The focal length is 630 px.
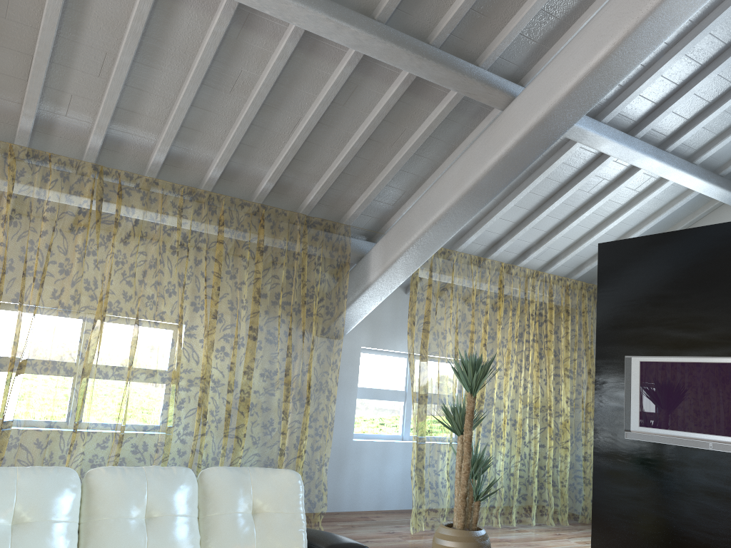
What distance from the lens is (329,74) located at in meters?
4.24

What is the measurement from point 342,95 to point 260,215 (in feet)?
21.1

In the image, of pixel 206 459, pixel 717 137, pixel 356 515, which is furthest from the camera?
pixel 206 459

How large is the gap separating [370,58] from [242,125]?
3.28 feet

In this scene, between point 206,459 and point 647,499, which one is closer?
point 647,499

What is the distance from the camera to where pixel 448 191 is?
4.76 meters

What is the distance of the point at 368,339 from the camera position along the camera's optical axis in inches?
256

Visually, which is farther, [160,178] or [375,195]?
[375,195]

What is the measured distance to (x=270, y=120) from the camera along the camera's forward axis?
4505 mm

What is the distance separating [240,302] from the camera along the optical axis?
34.1ft

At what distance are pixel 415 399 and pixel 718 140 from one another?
8492 mm

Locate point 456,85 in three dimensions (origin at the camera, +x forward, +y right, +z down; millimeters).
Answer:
(4166, 599, -1238)

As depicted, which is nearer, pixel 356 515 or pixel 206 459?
pixel 356 515

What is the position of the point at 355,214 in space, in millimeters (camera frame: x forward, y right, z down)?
(5475, -90, -516)

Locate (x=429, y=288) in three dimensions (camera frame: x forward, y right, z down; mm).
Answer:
(16599, 1675, 384)

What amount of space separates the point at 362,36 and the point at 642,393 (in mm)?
3349

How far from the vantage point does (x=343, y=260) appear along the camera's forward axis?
10.9 meters

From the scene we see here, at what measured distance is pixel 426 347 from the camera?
54.5 ft

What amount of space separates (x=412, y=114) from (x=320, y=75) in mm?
804

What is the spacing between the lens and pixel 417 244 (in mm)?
5094

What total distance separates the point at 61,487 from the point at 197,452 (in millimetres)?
7315

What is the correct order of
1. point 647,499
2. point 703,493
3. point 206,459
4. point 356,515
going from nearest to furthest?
point 703,493 < point 647,499 < point 356,515 < point 206,459

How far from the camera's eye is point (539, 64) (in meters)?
4.44
